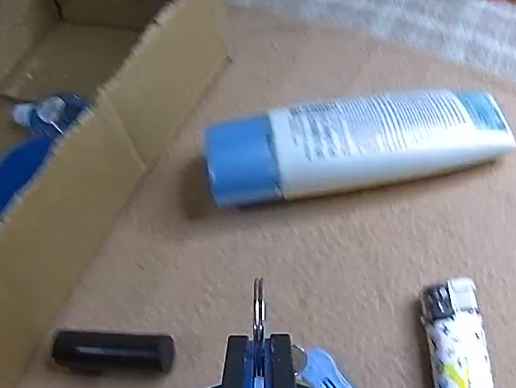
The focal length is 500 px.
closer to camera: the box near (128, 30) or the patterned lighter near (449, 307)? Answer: The patterned lighter
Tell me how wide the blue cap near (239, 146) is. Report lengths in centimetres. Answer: 2.9 cm
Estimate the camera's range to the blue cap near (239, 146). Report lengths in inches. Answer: 8.4 in
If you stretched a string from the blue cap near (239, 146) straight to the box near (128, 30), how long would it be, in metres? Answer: 0.160 m
